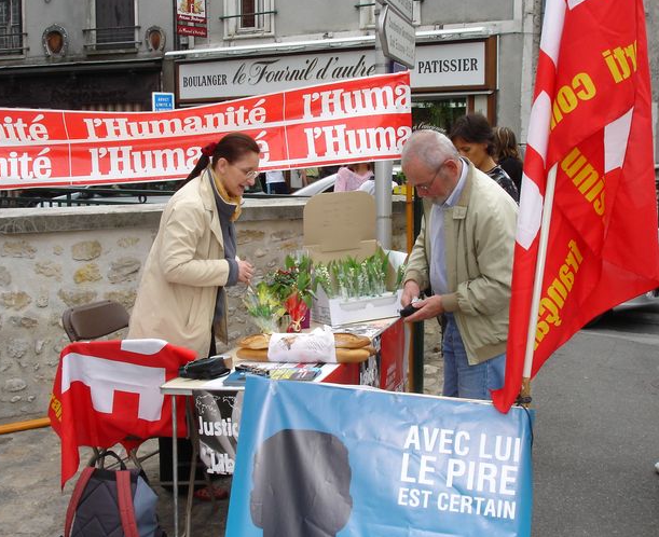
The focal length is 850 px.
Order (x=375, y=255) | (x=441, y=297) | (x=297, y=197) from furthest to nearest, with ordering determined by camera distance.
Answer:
(x=297, y=197) → (x=375, y=255) → (x=441, y=297)

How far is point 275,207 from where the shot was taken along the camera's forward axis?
6.79 meters

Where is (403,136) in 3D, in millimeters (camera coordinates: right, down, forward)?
(498, -884, 5714)

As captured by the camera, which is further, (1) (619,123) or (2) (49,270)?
(2) (49,270)

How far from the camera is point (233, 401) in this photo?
3.41 m

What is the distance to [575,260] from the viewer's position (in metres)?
2.66

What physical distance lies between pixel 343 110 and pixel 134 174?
1522mm

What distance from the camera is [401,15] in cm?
519

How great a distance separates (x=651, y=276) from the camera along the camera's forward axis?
103 inches

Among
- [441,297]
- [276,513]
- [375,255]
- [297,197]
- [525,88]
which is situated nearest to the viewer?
[276,513]

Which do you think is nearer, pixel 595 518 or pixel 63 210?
pixel 595 518

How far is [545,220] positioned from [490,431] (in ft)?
2.07

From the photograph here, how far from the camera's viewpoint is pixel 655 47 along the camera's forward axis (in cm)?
1730

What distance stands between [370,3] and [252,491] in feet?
56.4

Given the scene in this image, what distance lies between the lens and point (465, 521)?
2.33 m

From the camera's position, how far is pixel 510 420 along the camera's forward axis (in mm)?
2426

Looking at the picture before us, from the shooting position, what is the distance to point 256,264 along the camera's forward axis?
22.2 ft

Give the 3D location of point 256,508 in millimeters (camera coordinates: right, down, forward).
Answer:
(-213, 699, 2485)

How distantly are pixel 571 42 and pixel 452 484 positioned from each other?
1.30 m

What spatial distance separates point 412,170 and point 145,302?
4.86 feet

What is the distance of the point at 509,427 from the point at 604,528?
76.9 inches

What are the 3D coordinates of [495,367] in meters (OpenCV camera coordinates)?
(0.70, 0.42, 3.59)
